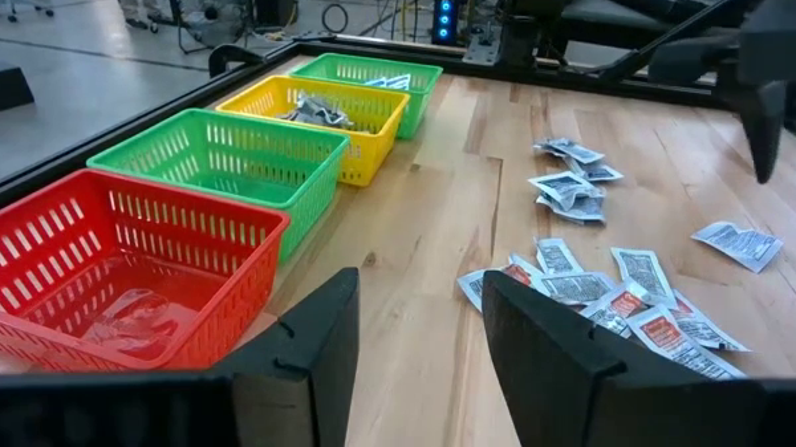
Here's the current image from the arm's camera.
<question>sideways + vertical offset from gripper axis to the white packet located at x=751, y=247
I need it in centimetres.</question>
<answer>right: 28.3 cm; down: 8.8 cm</answer>
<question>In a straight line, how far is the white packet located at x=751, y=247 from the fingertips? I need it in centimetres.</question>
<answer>36.6 cm</answer>
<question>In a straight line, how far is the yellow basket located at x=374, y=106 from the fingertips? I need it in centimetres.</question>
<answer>37.1 cm</answer>
